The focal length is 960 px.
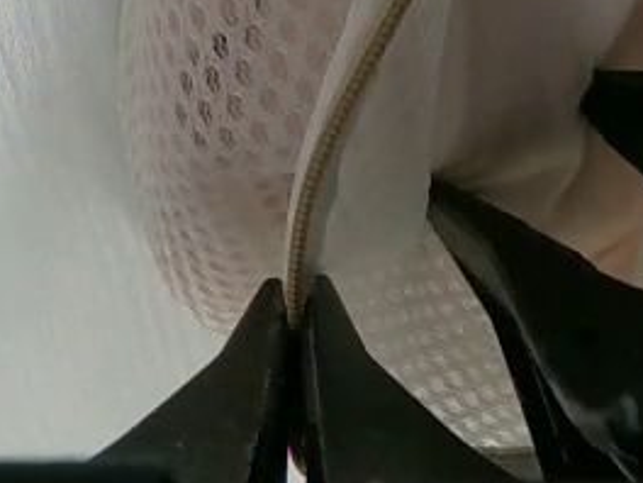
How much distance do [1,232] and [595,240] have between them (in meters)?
0.126

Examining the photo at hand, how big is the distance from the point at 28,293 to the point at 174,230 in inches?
2.27

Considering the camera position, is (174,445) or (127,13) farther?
(127,13)

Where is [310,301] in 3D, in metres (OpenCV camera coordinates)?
(-0.002, 0.008, 0.132)

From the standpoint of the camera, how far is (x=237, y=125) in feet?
0.469

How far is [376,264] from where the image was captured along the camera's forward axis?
0.174 meters

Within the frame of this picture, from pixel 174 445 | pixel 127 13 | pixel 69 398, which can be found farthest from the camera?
pixel 69 398

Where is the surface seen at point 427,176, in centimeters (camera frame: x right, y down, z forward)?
(1.9, -1.2, 17.0)

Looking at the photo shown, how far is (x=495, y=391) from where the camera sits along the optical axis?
7.71 inches

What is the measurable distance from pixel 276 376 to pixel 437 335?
91mm

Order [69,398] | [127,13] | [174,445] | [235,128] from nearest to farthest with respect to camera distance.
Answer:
[174,445] < [235,128] < [127,13] < [69,398]

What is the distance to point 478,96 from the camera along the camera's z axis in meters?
0.185

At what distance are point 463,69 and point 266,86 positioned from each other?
0.057 metres

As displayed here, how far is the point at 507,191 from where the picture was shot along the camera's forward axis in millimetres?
196

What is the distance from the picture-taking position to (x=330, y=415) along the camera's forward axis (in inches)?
3.66

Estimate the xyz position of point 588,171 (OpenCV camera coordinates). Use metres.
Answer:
(0.056, -0.015, 0.201)

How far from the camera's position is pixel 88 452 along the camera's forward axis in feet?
0.732

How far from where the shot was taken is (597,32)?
0.609 feet

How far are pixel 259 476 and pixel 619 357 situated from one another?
2.21 inches

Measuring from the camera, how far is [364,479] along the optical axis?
77 millimetres

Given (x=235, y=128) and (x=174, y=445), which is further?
(x=235, y=128)

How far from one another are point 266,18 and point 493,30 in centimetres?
6.3
